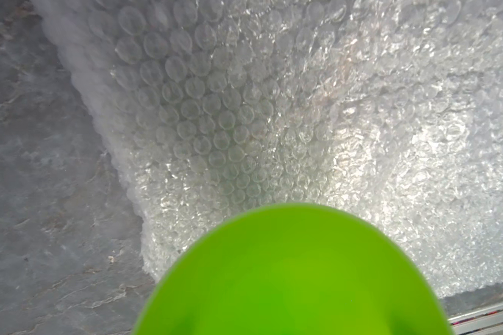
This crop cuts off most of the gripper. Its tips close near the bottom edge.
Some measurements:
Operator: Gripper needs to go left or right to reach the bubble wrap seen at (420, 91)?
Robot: right
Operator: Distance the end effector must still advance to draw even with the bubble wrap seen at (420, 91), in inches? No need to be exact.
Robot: 4
